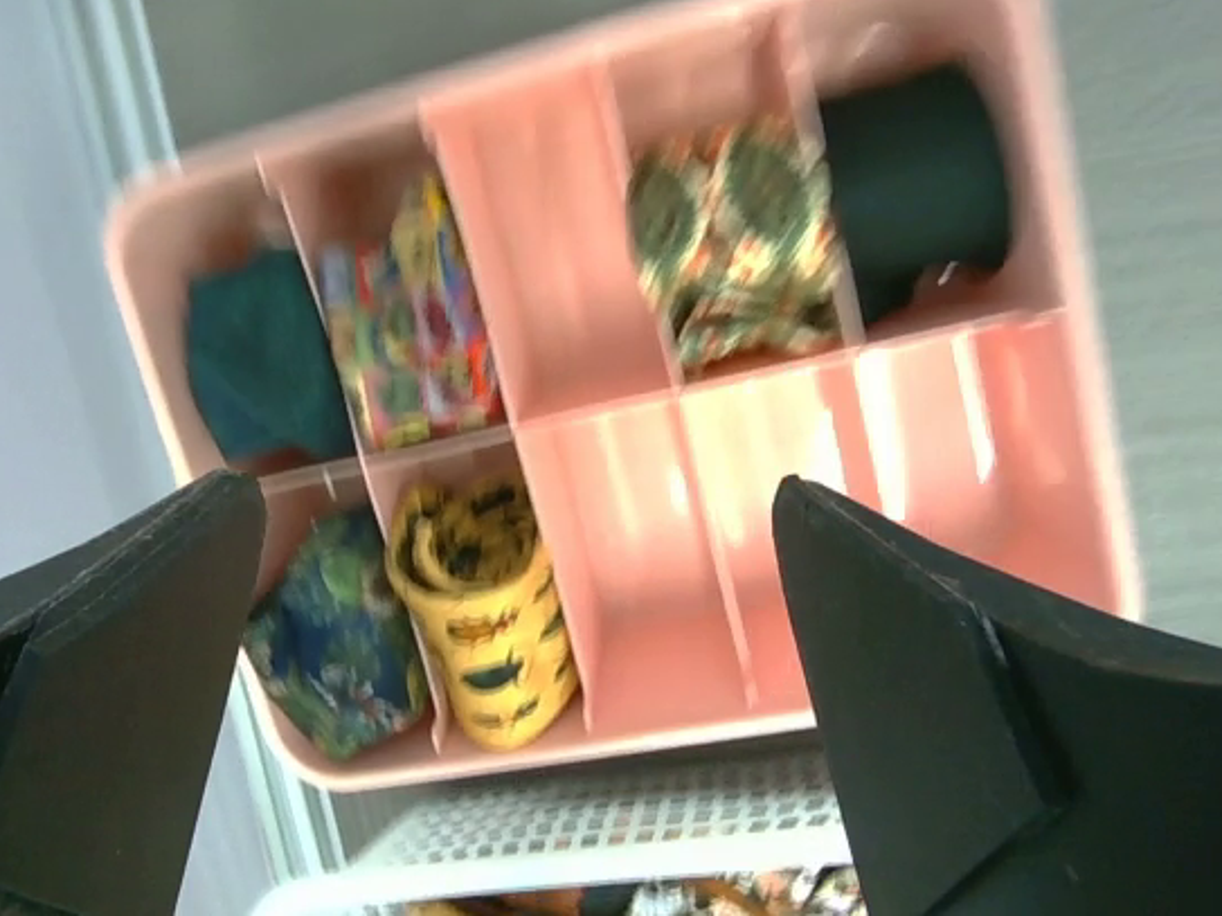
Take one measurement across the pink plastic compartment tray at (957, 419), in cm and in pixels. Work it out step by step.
Actual size ≈ 23.6 cm
Edges: (547, 41), (765, 732)
Size in pixels = √((765 − 547)² + (732 − 41)²) = 725 px
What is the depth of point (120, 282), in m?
0.304
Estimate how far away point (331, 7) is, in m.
0.368
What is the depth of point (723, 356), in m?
0.306
